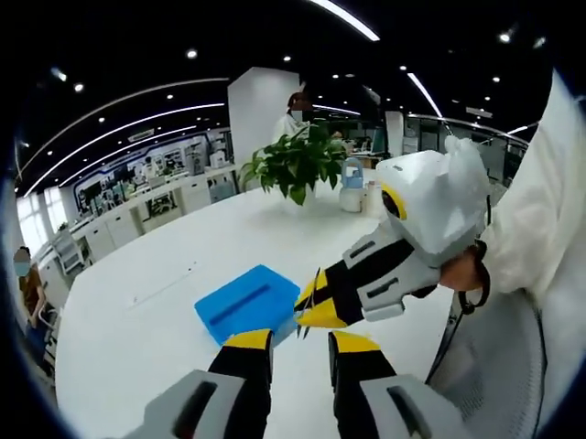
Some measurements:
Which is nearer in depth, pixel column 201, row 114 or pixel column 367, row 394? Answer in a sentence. Pixel column 367, row 394 is closer to the camera.
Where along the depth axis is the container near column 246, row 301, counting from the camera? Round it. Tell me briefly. 0.4 m or so.
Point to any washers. The camera can't see the washers from here.
